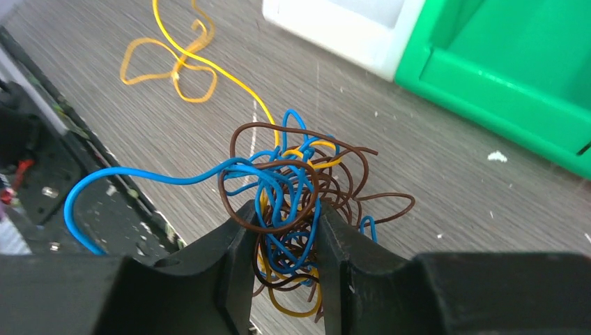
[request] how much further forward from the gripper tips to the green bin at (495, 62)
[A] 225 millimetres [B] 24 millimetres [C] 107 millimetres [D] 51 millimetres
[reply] [C]
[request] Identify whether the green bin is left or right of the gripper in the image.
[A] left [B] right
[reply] [B]
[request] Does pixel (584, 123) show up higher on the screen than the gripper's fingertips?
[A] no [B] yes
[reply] [B]
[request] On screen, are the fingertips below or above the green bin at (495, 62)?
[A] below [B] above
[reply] [A]
